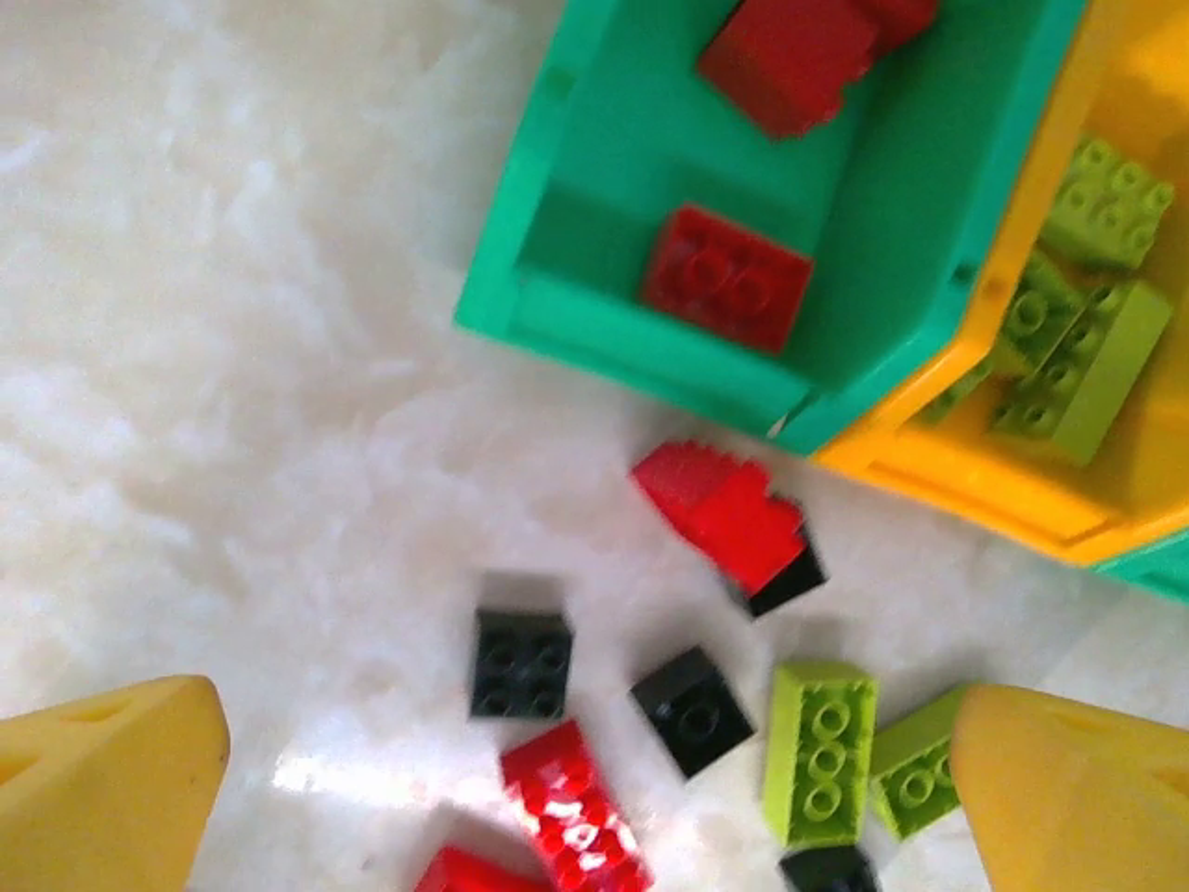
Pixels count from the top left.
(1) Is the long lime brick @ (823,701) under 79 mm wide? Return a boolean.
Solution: true
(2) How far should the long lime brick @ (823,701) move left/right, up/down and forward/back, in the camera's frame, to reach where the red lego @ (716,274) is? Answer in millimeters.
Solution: 45 mm left; 147 mm up; 34 mm back
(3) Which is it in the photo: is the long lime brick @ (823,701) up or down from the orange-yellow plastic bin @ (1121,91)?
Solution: down
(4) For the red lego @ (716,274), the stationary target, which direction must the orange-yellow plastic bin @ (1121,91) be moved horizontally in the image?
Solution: left
